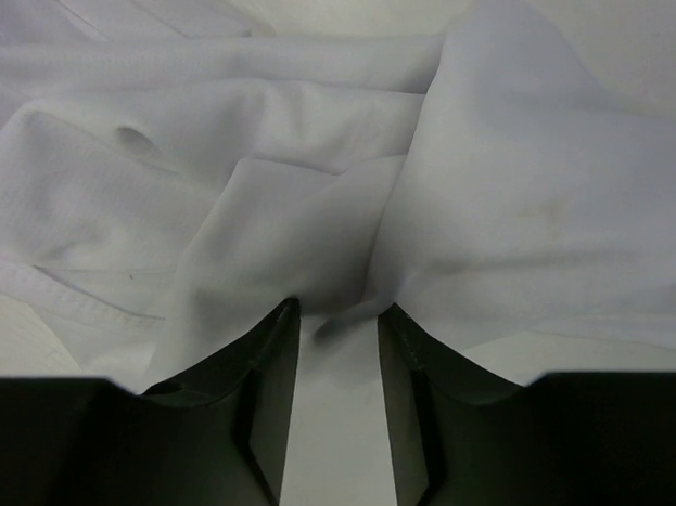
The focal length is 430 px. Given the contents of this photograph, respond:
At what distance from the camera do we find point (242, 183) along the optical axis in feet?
0.48

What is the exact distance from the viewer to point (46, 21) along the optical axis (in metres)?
0.13

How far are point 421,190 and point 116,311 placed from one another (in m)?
0.13

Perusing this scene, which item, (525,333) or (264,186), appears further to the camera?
(525,333)

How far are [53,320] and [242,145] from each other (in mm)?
111

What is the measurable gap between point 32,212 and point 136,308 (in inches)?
1.97

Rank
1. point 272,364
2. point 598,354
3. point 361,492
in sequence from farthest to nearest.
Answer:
point 361,492, point 598,354, point 272,364

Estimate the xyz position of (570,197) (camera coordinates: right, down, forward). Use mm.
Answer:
(82, -20, 150)

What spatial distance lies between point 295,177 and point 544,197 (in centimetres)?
8.7

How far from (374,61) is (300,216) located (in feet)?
0.19

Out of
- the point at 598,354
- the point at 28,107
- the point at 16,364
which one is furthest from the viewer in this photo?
the point at 598,354

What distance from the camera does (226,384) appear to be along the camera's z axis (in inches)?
3.13

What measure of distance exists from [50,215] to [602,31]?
0.21m

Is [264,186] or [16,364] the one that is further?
[16,364]

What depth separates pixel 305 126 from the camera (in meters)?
0.14

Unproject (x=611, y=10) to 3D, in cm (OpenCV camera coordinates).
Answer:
(9.7, -8.6, 15.0)

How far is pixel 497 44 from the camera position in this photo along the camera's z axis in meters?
0.14

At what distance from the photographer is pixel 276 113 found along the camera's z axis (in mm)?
141

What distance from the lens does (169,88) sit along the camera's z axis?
0.459 ft

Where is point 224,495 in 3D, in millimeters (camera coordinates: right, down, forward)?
(-20, 43, 76)

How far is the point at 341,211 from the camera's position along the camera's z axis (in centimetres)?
14.8

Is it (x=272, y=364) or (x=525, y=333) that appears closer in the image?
(x=272, y=364)

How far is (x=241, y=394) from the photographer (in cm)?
8.5
